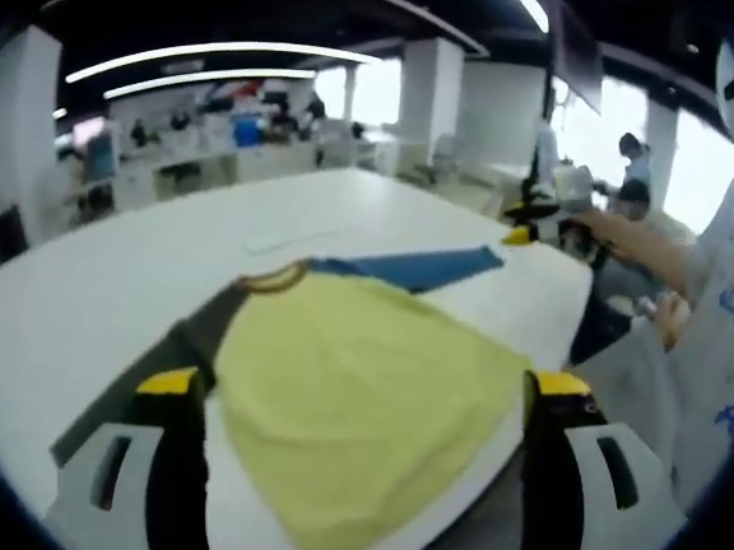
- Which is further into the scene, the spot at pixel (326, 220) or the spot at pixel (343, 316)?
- The spot at pixel (326, 220).
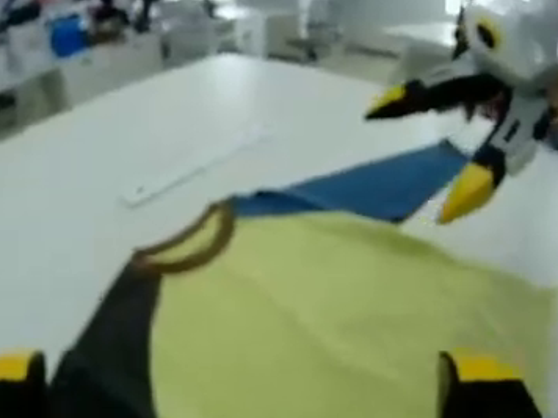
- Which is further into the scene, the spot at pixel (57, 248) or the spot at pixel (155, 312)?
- The spot at pixel (57, 248).
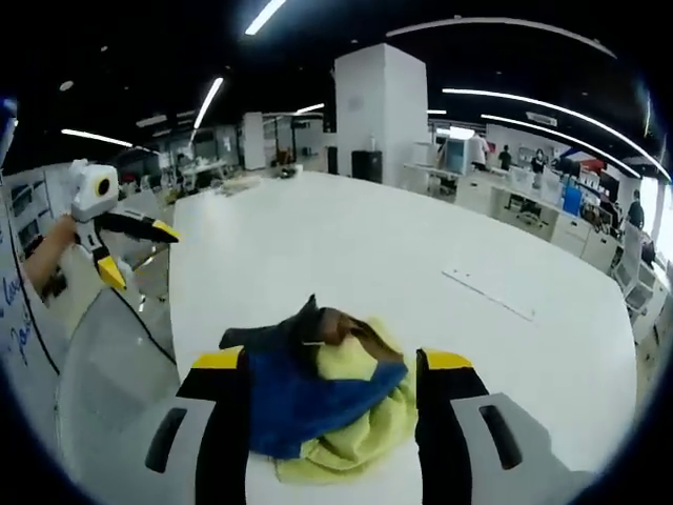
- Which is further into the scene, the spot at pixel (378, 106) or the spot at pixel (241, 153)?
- The spot at pixel (241, 153).
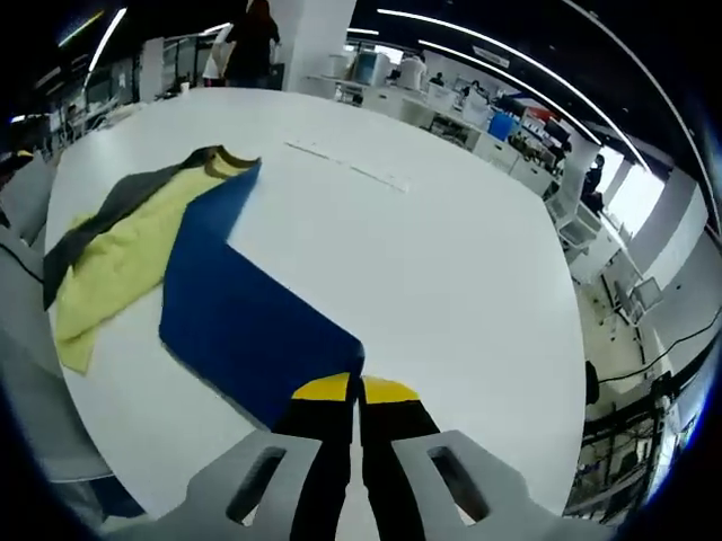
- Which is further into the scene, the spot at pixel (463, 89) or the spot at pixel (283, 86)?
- The spot at pixel (463, 89).
